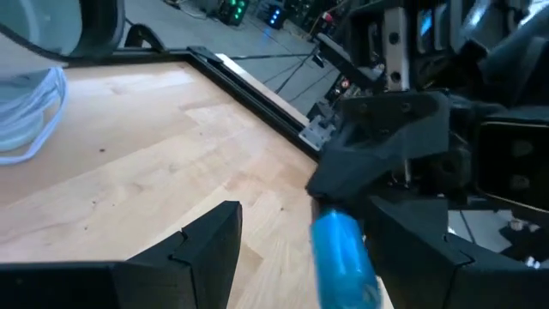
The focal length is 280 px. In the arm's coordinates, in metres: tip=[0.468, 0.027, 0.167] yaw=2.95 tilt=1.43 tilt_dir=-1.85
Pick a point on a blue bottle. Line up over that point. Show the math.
Blue bottle: at (344, 257)
Going straight down, the gripper lands: below the image
Error right in the image ≈ 0.004 m
Error up in the image ≈ -0.032 m (measured in the arm's xy plane; from this camera angle, the point appears above the landing spot)
Image right, in the arm's axes = (cos(yaw), sin(yaw)) = (cos(2.95), sin(2.95)) = (-0.982, 0.190)
Image up, in the arm's axes = (-sin(yaw), cos(yaw)) = (-0.190, -0.982)
Move = error right × image right + error up × image up = 0.004 × (-0.982, 0.190) + (-0.032) × (-0.190, -0.982) = (0.002, 0.032) m
Goal = tip + move = (0.468, 0.027) + (0.002, 0.032) = (0.470, 0.059) m
Length of the move = √(0.002² + 0.032²) = 0.032 m
Lined up to begin with (within 0.02 m)? 0.032 ≥ 0.02, so no
